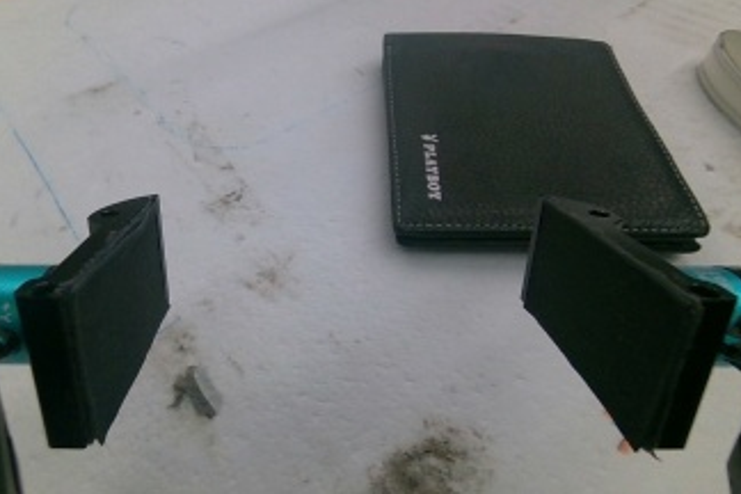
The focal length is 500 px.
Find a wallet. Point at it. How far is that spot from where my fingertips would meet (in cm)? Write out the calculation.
Where the fingertips would meet: at (344, 252), depth ≈ 11.4 cm
Wallet: at (518, 122), depth ≈ 18.9 cm
Forward = object depth - fingertip depth = 18.9 - 11.4 = 7.5 cm
Right of the fingertips ≈ 7.3 cm
Down from the fingertips ≈ -4.5 cm
Total distance = √(forward² + right² + down²) = √(7.5² + 7.3² + (-4.5)²) = 11.4 cm
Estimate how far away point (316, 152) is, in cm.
20.3
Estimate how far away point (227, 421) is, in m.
0.136
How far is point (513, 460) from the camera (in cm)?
12.8
